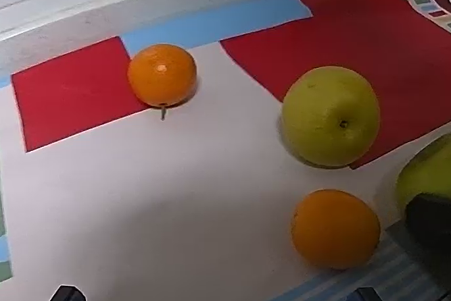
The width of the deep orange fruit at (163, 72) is 40 millimetres.
